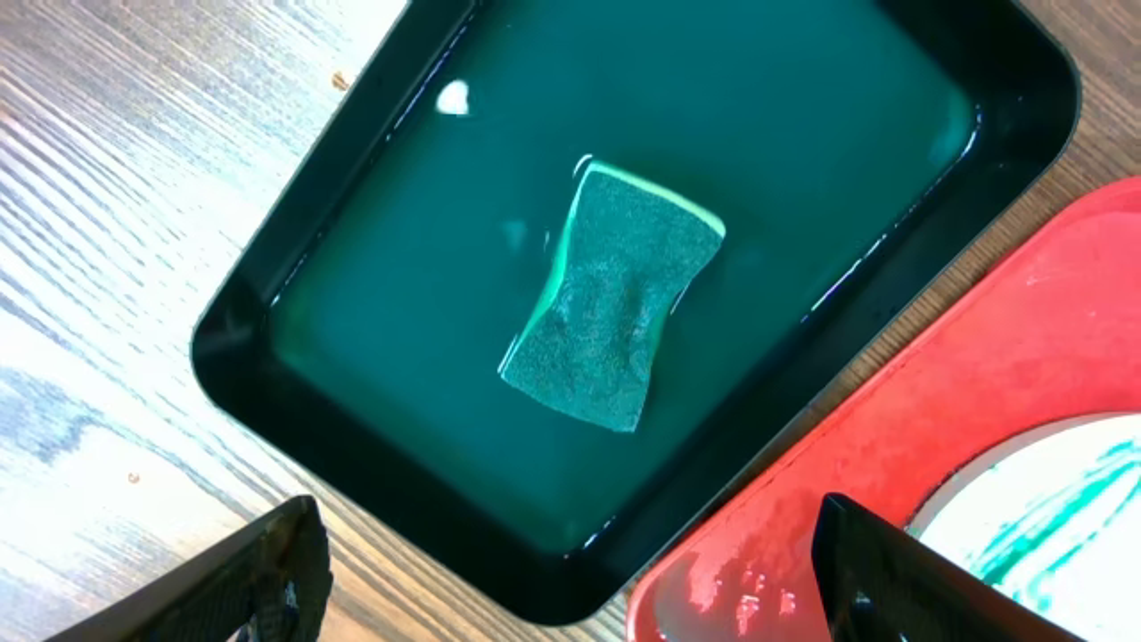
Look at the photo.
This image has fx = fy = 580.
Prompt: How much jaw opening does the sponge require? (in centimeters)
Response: 4.7 cm

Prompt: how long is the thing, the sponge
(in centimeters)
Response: 9.4 cm

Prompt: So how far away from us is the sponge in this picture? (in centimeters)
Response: 21.2 cm

